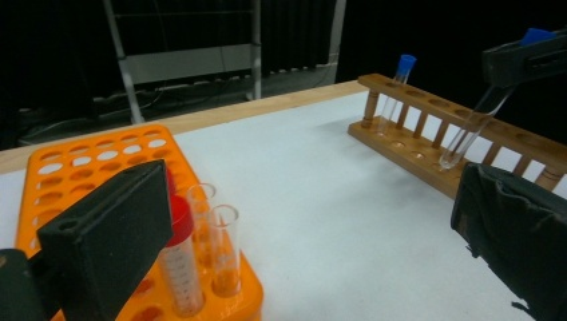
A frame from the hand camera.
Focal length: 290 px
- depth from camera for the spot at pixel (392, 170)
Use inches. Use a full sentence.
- The camera is separated from the spot at pixel (392, 170) by 14.0 in.
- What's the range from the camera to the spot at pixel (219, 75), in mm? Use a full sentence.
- The spot at pixel (219, 75) lies at roughly 2206 mm from the camera.
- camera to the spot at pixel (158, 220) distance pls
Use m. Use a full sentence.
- Looking through the camera, the spot at pixel (158, 220) is about 0.077 m away.
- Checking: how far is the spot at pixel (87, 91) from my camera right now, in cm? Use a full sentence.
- From where the picture was taken, the spot at pixel (87, 91) is about 138.3 cm away.
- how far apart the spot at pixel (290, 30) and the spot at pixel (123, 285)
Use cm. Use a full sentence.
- In the real scene, the spot at pixel (290, 30) and the spot at pixel (123, 285) are separated by 247.0 cm, point to point.
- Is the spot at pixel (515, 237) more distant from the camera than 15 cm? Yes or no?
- no
